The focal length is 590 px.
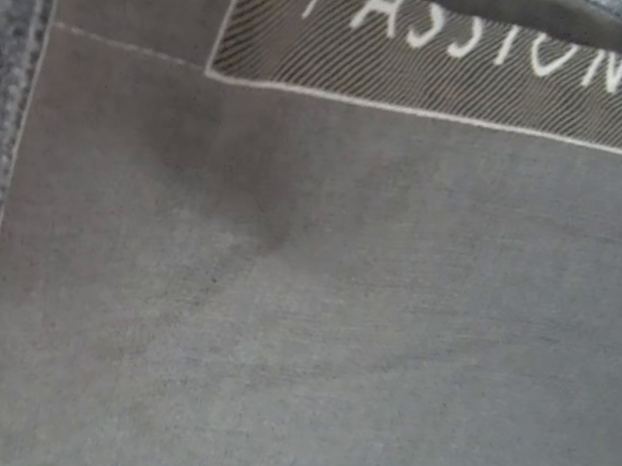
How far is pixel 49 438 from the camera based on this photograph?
0.404 feet

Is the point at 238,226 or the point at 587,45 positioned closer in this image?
the point at 238,226

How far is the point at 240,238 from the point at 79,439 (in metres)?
0.056

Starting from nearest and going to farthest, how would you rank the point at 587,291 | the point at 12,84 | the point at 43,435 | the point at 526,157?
the point at 12,84 → the point at 43,435 → the point at 526,157 → the point at 587,291

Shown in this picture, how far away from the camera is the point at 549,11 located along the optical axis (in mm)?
153

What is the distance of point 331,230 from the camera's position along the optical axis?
0.134 m

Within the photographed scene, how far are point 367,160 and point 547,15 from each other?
5.4 cm

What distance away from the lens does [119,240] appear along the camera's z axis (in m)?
0.113

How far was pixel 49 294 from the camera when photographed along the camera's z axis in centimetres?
11.1

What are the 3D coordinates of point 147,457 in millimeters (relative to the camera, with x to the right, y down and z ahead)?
(-38, 49, 135)

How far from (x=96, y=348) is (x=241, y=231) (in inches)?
1.52

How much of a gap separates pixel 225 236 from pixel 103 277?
0.026m

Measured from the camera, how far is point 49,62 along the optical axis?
3.65 inches

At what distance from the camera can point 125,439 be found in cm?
13.1

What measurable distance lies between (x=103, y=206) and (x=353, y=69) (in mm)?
54

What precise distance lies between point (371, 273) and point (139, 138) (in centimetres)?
6.2

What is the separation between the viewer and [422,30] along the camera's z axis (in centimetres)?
12.7

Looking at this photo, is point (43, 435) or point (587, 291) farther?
point (587, 291)

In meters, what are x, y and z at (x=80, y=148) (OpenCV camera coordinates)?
(-0.042, -0.014, 0.102)

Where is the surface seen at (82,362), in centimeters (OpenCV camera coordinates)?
(-4.8, 2.6, 12.0)

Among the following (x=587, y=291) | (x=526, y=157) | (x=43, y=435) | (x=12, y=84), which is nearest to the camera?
(x=12, y=84)

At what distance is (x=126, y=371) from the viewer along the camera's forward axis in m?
0.125

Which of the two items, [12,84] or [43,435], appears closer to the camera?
[12,84]
